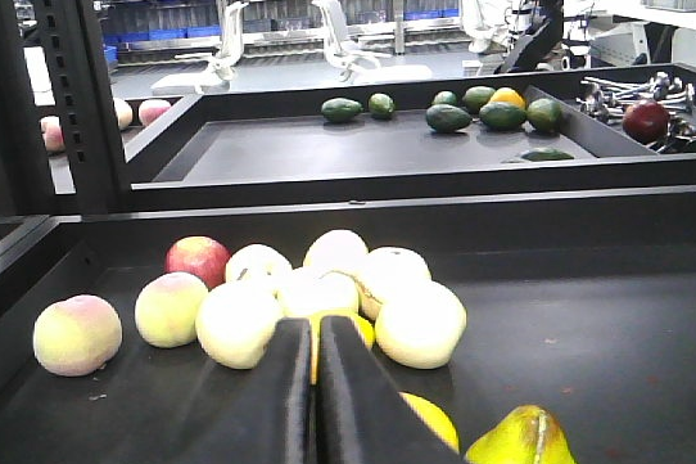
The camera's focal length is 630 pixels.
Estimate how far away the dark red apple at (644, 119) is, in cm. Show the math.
Actual size ≈ 7.8 cm
Edge pixels: (630, 105), (662, 137)
Size in pixels = √((662 - 630)² + (137 - 105)²) = 45 px
Depth = focal length · actual size / size in pixels = 630 · 7.8 / 45 = 109.2 cm
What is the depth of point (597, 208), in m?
0.78
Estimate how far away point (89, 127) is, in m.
0.82
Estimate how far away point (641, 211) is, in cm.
77.3
